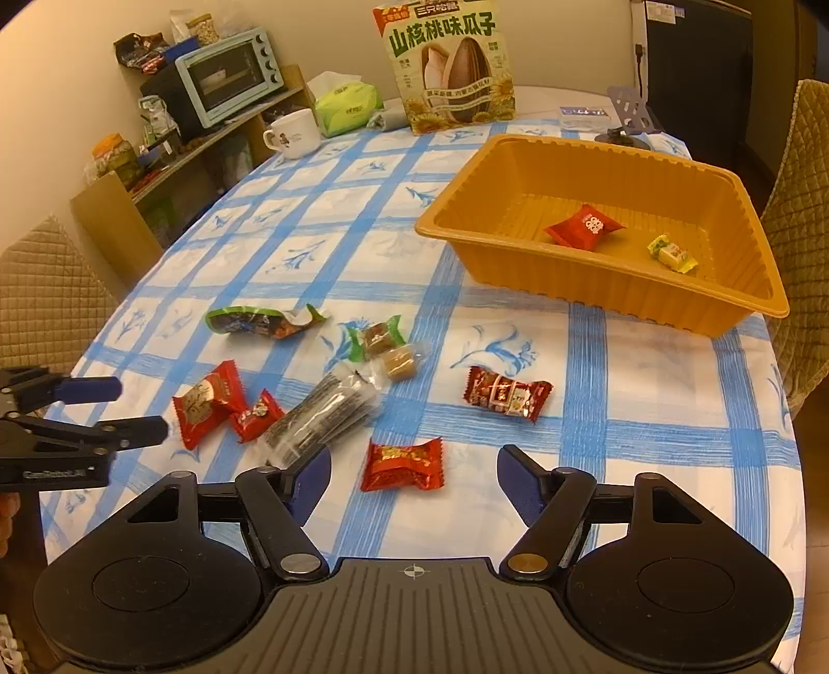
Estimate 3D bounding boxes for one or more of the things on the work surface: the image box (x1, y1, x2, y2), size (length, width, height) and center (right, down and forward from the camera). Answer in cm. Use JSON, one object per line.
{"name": "dark red candy bar", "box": [464, 366, 553, 423], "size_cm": [5.2, 2.9, 1.7], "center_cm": [5.7, 3.6, 23.6]}
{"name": "clear plastic snack packet", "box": [256, 363, 380, 469], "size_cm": [8.4, 4.1, 2.3], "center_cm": [-6.2, 5.8, 24.6]}

